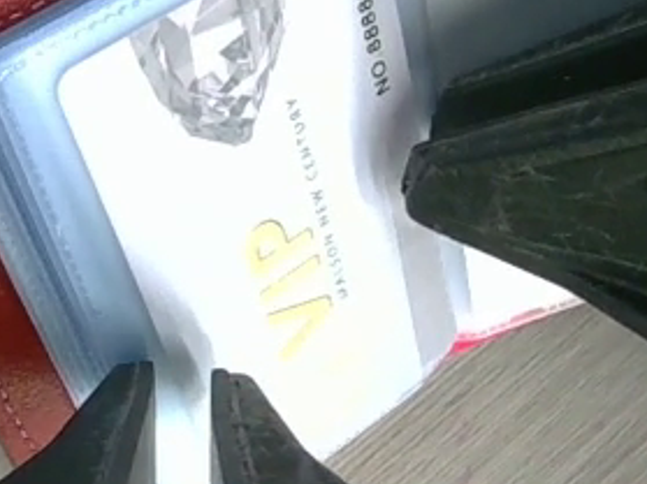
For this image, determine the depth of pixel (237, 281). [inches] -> 6.0 inches
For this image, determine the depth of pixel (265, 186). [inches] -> 5.8 inches
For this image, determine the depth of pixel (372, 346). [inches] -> 7.0 inches
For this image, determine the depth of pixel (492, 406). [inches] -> 9.0 inches
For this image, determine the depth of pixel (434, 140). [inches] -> 6.0 inches
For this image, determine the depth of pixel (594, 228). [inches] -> 5.8 inches
